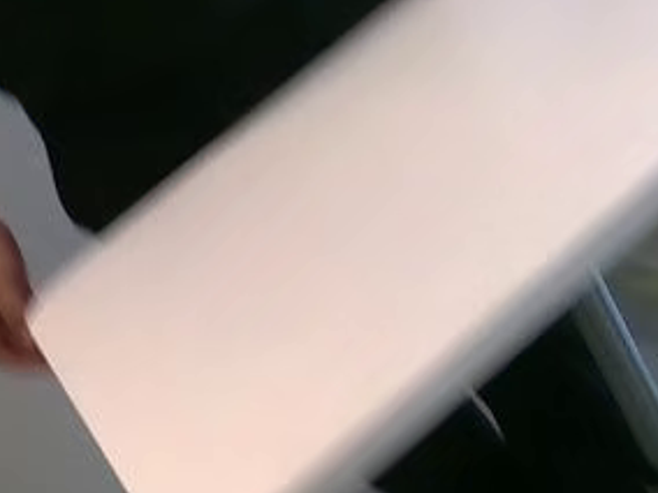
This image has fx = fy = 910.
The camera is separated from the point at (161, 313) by 20 in.
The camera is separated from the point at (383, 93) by 24 in.
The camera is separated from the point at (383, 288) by 16 in.
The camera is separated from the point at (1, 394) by 52 in.
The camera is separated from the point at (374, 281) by 16 in.
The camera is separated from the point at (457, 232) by 16 in.
